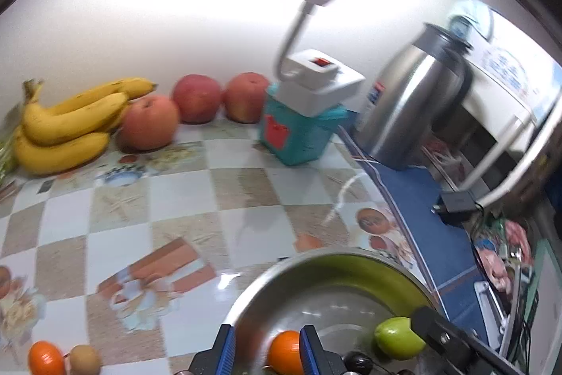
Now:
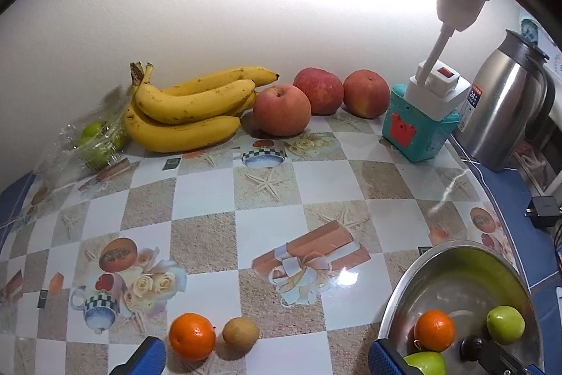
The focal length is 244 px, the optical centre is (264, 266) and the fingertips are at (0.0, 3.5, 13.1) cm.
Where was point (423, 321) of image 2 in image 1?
[273, 343]
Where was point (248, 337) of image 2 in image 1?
[89, 364]
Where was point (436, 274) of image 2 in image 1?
[300, 287]
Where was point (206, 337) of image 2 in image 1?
[53, 364]
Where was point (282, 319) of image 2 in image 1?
[123, 346]
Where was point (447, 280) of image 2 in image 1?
[318, 292]
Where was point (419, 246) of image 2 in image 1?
[279, 257]
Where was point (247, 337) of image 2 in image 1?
[87, 364]
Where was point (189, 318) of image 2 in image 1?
[40, 346]
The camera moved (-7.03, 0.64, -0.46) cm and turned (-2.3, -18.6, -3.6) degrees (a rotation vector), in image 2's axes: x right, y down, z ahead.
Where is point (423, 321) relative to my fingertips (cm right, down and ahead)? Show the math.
Match in image 1: (273, 343)
Lens distortion: too large to triangulate
Estimated depth ≈ 16.1 cm
Right of the camera ≈ 12.6 cm
Down from the camera ≈ 4.3 cm
From the fingertips = (right, down, depth) − fingertips = (12.6, 4.3, 16.1) − (0.0, 3.5, 13.1) = (12.6, 0.8, 3.0) cm
Between the fingers? no
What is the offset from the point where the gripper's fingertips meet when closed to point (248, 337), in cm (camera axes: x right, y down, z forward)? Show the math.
Match in image 1: (89, 364)
Lens distortion: too large to triangulate
Estimated depth ≈ 17.1 cm
Right of the camera = (x − centre x) × depth / focal length = (248 − 264) × 17.1 / 244 = -1.1 cm
Down from the camera = (y − centre y) × depth / focal length = (337 − 266) × 17.1 / 244 = 5.0 cm
From the fingertips = (right, down, depth) − fingertips = (-1.1, 5.0, 17.1) − (0.0, 3.5, 13.1) = (-1.1, 1.5, 4.0) cm
Between the fingers? no
